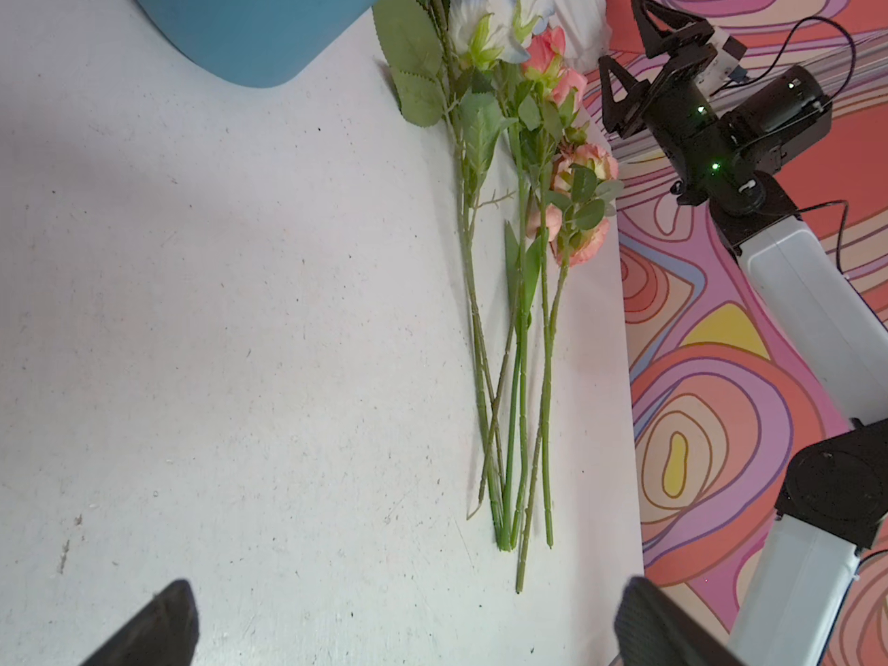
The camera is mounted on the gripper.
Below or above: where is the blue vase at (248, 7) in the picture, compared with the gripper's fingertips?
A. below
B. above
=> B.
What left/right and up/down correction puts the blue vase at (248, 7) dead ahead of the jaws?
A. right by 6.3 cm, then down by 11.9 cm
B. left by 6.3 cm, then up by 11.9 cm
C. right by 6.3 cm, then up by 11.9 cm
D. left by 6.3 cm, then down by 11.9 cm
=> B.
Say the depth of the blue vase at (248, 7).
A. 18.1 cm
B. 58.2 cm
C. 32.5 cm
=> A.
